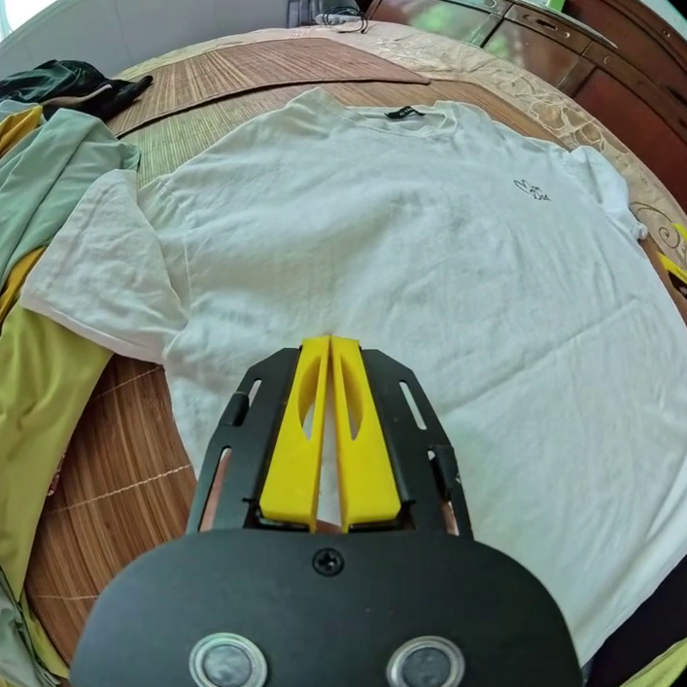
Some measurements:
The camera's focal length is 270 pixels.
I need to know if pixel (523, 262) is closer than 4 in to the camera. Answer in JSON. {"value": false}
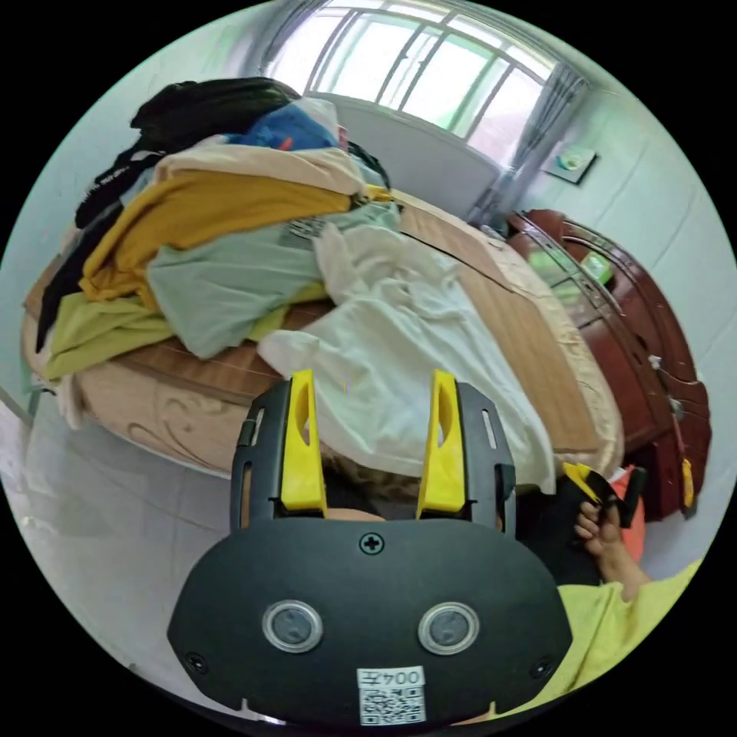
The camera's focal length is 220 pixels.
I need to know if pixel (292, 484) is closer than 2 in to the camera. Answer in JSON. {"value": false}
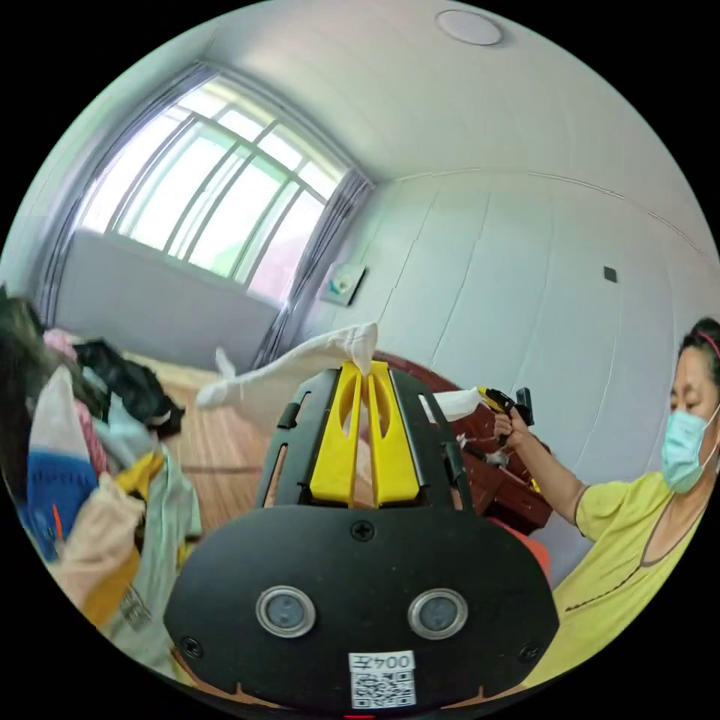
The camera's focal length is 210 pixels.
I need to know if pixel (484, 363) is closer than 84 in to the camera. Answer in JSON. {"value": true}
